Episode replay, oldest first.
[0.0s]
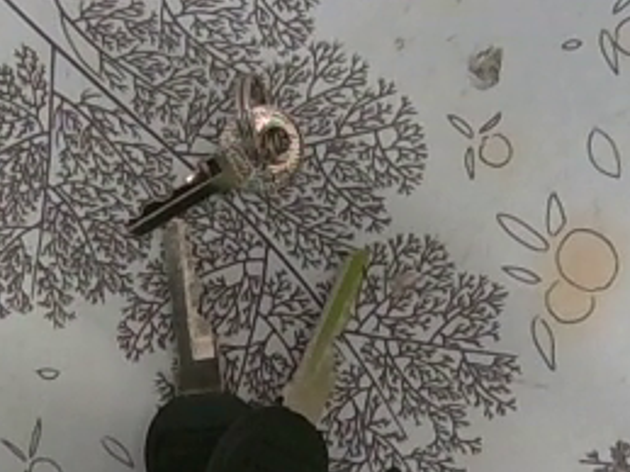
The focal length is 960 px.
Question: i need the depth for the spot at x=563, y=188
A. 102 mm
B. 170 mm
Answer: B. 170 mm

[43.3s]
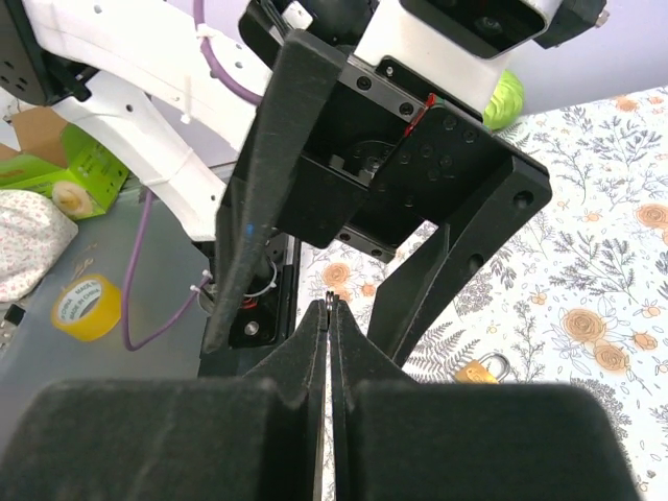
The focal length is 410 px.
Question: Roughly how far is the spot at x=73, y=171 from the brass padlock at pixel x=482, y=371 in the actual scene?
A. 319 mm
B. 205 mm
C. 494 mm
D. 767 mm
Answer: D. 767 mm

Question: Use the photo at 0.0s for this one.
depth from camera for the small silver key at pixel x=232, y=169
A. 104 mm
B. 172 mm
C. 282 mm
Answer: B. 172 mm

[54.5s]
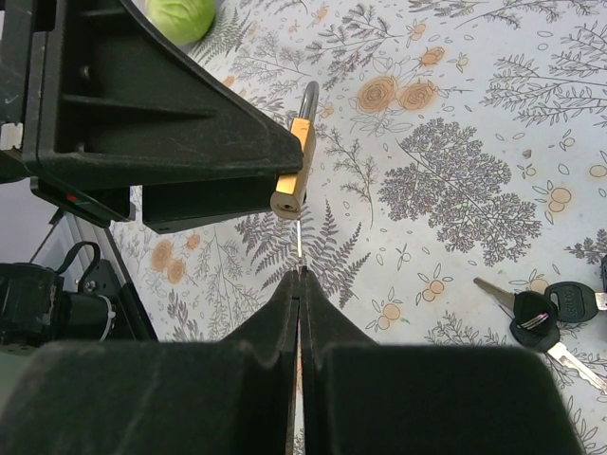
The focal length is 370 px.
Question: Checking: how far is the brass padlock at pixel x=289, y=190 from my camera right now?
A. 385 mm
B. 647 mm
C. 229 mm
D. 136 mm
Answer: D. 136 mm

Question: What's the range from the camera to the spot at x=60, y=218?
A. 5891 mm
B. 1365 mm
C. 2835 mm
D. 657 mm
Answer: D. 657 mm

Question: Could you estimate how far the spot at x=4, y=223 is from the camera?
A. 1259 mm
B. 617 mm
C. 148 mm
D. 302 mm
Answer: B. 617 mm

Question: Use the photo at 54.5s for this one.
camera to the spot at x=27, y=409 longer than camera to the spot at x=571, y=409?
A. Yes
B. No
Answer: B. No

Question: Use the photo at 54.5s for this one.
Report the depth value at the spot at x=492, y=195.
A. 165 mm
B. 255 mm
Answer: B. 255 mm

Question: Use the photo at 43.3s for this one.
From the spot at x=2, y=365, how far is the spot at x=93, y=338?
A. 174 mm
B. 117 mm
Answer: A. 174 mm

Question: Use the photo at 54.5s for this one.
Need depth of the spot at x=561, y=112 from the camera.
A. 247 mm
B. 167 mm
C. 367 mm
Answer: A. 247 mm

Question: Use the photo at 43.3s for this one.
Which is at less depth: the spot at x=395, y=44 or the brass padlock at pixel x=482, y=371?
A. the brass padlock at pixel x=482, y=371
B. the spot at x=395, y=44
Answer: B. the spot at x=395, y=44

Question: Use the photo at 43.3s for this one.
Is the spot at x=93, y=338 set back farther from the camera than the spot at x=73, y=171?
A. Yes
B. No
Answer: B. No

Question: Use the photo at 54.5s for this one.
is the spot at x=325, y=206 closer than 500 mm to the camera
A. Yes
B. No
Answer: A. Yes

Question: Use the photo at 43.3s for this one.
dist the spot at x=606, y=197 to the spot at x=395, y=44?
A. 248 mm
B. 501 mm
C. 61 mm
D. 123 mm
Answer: B. 501 mm

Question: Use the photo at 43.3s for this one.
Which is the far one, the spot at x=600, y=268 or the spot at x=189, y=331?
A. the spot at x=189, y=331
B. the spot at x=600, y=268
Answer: A. the spot at x=189, y=331

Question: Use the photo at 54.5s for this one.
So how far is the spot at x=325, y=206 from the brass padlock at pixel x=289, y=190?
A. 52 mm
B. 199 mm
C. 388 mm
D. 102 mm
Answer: B. 199 mm

